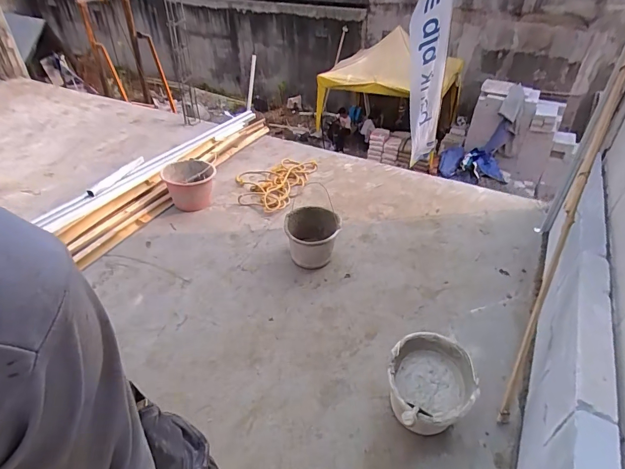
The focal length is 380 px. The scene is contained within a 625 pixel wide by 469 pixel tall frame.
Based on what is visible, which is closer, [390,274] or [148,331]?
[148,331]

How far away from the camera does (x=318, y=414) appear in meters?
1.22

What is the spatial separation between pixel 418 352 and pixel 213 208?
1.43 metres

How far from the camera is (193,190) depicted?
81.77 inches

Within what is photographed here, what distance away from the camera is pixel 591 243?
1246 mm

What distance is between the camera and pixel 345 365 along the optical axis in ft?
4.42

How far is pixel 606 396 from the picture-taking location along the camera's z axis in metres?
0.83

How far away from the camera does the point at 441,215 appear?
2.16 m

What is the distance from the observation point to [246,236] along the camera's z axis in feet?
6.53

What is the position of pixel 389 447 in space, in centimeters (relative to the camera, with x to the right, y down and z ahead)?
(23.4, 64.3, 114.0)

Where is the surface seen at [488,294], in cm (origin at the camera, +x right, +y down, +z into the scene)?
(77.2, 26.3, 165.9)

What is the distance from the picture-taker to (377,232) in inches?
79.76

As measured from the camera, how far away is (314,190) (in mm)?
2276

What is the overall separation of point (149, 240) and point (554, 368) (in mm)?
1807

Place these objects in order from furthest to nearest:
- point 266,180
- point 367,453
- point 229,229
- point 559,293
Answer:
1. point 266,180
2. point 229,229
3. point 559,293
4. point 367,453

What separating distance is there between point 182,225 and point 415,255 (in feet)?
4.06

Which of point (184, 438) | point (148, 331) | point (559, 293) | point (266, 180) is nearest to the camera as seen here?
point (184, 438)

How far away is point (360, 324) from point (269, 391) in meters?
0.48

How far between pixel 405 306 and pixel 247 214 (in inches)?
40.23

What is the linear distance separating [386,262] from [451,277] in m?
0.30

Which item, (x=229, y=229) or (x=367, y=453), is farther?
(x=229, y=229)

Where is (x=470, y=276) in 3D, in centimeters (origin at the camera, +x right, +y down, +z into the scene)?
(73.4, 19.8, 175.5)

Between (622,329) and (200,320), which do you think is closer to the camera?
(622,329)
